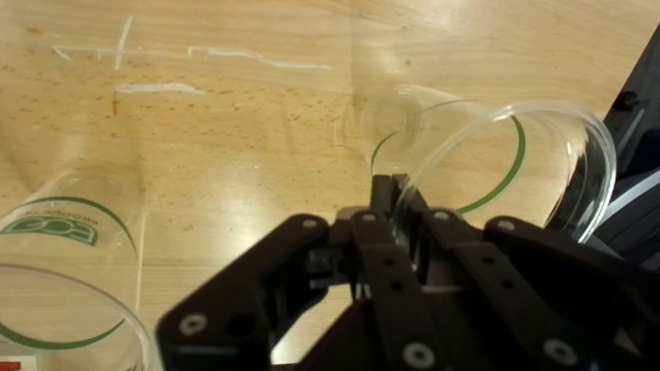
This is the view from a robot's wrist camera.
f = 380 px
<question>ok so the spot at 581,34 and the spot at 543,318, which one is further away from the camera in this shot</question>
<answer>The spot at 581,34.</answer>
<question>Tell me how far into the scene the spot at 467,66 sits, measured from the camera. I need it in centimetres. Roughly is fine. Write numbers in words.</question>
<answer>Twenty-three centimetres.</answer>
<question>From the camera, how far is the spot at 534,348 in centimetres? Roughly is fine. Write numbers in words.</question>
<answer>Seven centimetres.</answer>
<question>does the spot at 357,187 sit closer to the lens than the spot at 326,108 does
Write 1 for yes and 0 for no.</question>
<answer>0</answer>
<question>I'm checking: the spot at 316,202 further than 40 centimetres from the camera? Write 1 for yes and 0 for no.</question>
<answer>0</answer>
